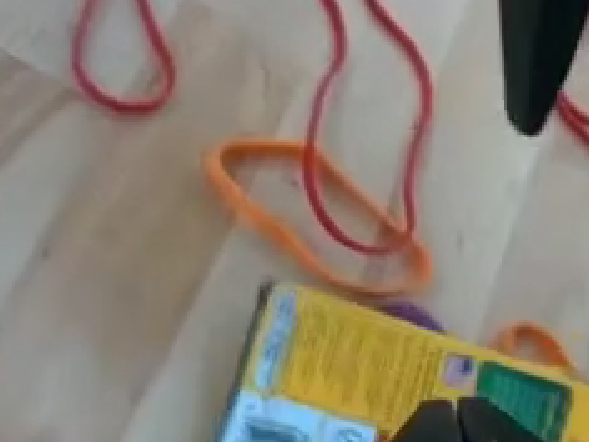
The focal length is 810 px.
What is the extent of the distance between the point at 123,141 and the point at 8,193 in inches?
1.36

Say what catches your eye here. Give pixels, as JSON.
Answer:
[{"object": "yellow-and-green crayon box", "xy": [390, 418]}]

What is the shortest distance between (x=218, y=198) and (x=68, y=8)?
0.067 meters

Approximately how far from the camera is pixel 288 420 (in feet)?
0.710

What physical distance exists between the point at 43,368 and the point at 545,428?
145 mm

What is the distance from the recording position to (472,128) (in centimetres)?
28.8

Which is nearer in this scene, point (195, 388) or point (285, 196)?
point (195, 388)

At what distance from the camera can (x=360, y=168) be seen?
0.265 m

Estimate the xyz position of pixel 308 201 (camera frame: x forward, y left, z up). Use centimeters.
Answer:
(25.4, -0.5, 0.6)

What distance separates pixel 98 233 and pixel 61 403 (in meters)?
0.046

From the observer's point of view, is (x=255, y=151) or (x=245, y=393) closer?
(x=245, y=393)

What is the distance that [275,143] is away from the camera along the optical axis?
254 mm

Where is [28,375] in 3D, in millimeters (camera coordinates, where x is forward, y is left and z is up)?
(209, 66, -39)

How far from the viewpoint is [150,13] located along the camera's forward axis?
9.92 inches

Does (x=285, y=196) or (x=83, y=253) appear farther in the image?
(x=285, y=196)

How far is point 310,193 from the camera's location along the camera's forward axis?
25.4 centimetres

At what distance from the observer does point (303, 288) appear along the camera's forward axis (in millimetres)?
225

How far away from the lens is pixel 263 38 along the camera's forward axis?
265 millimetres
